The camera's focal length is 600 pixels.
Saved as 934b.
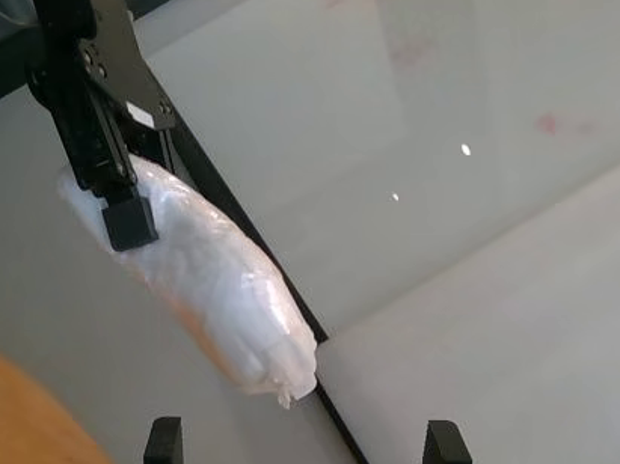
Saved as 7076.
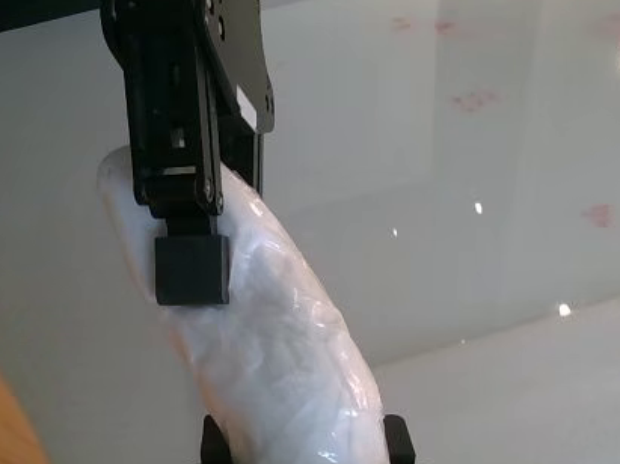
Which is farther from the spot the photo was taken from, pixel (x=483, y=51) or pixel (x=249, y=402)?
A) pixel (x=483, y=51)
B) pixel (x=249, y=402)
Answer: A
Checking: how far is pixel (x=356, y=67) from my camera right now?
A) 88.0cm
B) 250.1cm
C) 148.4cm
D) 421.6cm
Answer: C
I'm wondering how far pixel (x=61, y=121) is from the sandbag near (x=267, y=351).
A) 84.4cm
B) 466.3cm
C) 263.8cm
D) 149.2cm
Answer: D
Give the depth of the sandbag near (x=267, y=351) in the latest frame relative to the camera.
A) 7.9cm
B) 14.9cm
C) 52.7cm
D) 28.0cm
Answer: B
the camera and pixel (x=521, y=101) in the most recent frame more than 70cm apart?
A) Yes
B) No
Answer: A
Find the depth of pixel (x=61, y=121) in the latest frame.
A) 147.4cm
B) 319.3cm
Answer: A
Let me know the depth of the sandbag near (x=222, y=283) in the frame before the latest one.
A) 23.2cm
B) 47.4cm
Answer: A
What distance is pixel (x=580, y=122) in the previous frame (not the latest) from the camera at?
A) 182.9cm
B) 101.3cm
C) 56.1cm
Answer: B
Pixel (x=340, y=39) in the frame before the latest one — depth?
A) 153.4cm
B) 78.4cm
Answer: A
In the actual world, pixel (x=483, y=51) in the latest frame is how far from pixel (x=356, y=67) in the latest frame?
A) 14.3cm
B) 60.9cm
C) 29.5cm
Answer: C
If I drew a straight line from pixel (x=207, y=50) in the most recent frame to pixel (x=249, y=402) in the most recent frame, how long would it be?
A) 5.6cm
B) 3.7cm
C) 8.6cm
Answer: C
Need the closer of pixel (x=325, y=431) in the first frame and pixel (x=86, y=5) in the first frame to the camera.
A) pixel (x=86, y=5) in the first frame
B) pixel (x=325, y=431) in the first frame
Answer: A
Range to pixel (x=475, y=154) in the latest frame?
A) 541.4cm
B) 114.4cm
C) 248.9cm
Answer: B
